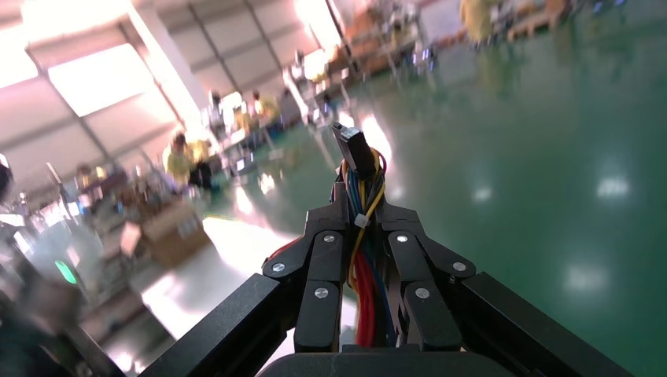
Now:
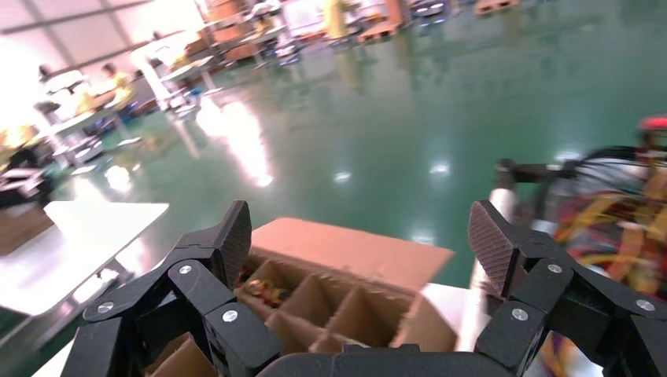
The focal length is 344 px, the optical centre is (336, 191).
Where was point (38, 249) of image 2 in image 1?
[194, 268]
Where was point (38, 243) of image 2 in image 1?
[195, 261]
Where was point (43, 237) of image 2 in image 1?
[199, 256]
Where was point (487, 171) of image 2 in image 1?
out of view
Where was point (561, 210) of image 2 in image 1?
out of view
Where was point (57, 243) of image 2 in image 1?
[208, 264]
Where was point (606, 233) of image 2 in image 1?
out of view
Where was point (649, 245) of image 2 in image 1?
out of view
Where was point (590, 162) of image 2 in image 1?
out of view
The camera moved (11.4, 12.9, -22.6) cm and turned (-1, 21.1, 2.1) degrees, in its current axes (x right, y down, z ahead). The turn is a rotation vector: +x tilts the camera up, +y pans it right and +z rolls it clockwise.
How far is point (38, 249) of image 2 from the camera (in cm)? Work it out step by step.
In image 1: (194, 268)
Lens distortion: small
With the camera's turn undone = (194, 268) rotated by (1, -21.1, -2.1) degrees = (15, 291)
Shift in y = 291 - 249 = 42 px
Pixels from centre = 291 - 191 = 100 px
Depth = (focal length × move down - pixels from centre × move ahead) / shift = (344 × 12.9 - 100 × (-22.6)) / 42 = (4437.6 - (-2260)) / 42 = 6697.6 / 42 = 159.5 cm
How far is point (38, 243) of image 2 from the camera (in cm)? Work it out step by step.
In image 1: (195, 261)
Lens distortion: small
With the camera's turn undone = (195, 261) rotated by (1, -21.1, -2.1) degrees = (16, 282)
Shift in y = 282 - 243 = 39 px
Pixels from centre = 282 - 191 = 91 px
Depth = (focal length × move down - pixels from centre × move ahead) / shift = (344 × 12.9 - 91 × (-22.6)) / 39 = (4437.6 - (-2056.6)) / 39 = 6494.2 / 39 = 166.5 cm
